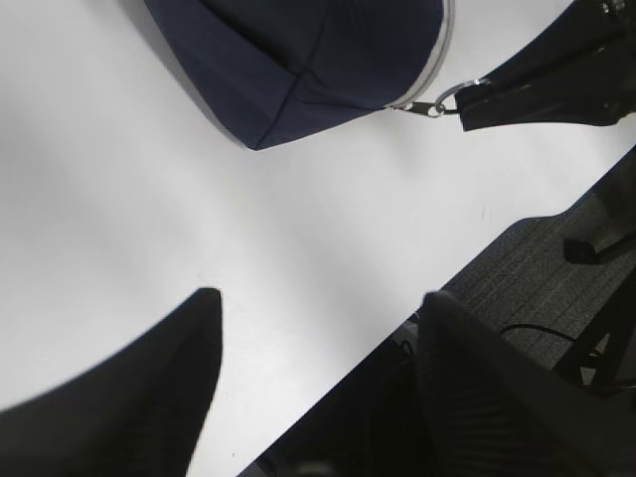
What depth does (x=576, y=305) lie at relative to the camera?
145.6cm

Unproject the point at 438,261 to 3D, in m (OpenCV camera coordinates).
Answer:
(0.095, 0.031, 0.387)

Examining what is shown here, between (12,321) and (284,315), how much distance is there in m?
0.169

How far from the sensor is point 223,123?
333 mm

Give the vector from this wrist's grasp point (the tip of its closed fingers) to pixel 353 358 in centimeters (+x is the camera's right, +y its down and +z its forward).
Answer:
(2.3, 6.8, 23.9)

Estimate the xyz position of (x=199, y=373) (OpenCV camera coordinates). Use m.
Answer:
(-0.025, 0.032, 0.103)

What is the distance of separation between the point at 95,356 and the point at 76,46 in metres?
0.201

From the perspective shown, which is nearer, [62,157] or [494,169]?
[62,157]

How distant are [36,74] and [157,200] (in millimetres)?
109

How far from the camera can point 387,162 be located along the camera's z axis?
0.382m

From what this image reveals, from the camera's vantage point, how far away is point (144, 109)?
0.333 meters

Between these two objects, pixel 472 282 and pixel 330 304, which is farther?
pixel 472 282

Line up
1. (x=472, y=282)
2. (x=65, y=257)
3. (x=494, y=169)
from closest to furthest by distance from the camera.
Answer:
(x=65, y=257)
(x=494, y=169)
(x=472, y=282)

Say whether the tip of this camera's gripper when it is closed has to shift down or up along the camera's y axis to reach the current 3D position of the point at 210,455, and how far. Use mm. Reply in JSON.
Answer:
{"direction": "down", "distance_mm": 122}

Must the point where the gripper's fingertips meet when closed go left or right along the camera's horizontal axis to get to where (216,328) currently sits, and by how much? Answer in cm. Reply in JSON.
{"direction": "left", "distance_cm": 2.6}

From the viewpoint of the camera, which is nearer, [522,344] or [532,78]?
[532,78]

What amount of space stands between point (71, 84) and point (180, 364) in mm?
290

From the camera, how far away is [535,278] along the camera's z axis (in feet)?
4.677

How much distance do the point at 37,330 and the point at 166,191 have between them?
4.55 inches

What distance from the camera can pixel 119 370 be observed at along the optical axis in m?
0.081

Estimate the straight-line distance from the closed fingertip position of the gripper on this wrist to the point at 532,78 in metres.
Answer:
0.186

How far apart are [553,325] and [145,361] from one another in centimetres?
154.1

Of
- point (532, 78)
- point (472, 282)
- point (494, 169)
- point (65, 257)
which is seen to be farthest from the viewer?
point (472, 282)

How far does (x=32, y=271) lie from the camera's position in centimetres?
30.5

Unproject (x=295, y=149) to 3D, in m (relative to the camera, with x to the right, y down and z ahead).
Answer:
(-0.017, -0.054, 0.361)

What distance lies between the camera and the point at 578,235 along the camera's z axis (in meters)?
1.488

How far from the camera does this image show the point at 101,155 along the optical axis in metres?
0.322
